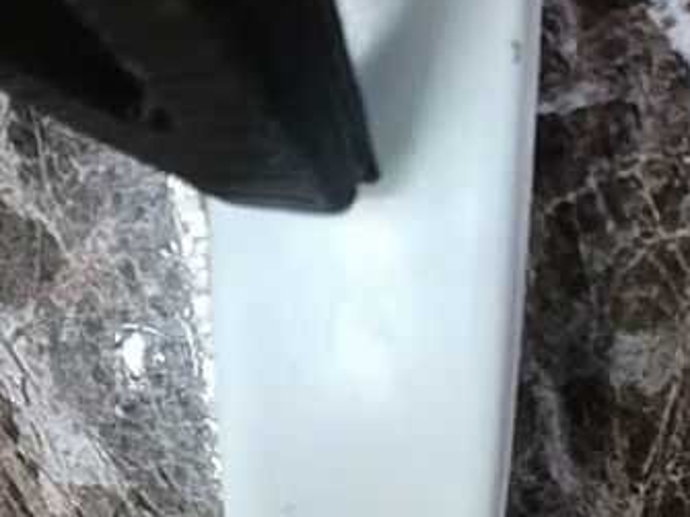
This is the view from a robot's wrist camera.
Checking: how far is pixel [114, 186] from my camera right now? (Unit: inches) 3.7 in
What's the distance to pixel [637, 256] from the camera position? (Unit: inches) 3.2 in
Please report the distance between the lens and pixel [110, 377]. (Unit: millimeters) 100 mm
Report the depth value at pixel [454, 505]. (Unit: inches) 2.5 in
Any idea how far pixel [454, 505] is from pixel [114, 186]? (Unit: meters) 0.061 m
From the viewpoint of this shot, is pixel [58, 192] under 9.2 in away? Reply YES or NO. YES
